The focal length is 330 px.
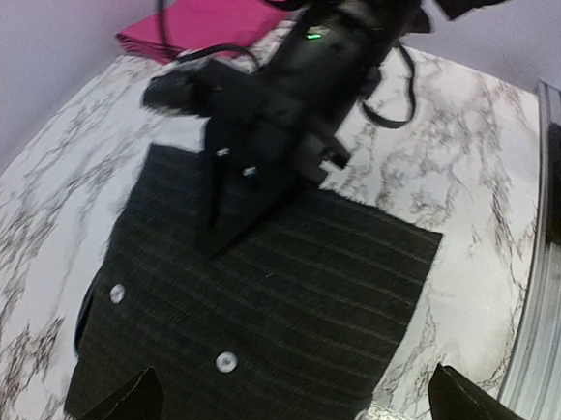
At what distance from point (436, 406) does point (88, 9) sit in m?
0.69

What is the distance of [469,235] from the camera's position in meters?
0.27

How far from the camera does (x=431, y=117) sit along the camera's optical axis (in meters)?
0.35

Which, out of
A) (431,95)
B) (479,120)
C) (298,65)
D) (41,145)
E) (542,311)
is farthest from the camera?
(41,145)

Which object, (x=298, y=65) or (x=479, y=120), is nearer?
(x=298, y=65)

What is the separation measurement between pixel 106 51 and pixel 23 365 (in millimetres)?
552

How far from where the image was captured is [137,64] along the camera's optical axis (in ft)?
1.63

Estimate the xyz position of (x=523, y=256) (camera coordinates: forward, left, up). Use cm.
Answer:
(24.8, -23.1, -4.2)

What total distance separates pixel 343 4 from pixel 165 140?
0.29 metres

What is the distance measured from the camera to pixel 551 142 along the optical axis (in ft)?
1.03

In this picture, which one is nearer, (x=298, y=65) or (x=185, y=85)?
(x=298, y=65)

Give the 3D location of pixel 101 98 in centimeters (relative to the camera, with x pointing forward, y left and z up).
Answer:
(45.7, 29.2, 18.2)

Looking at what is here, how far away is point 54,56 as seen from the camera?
0.44 m

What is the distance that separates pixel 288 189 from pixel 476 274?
0.20 m

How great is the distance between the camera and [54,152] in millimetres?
405

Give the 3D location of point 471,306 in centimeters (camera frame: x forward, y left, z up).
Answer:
(23.4, -16.1, -8.0)

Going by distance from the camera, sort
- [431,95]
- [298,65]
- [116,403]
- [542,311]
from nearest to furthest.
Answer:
[116,403] < [298,65] < [542,311] < [431,95]

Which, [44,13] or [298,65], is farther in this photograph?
[44,13]

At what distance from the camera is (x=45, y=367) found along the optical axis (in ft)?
0.79

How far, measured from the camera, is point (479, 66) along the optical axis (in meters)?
0.42

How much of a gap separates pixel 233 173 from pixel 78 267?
238mm

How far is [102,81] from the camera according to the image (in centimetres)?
48.8
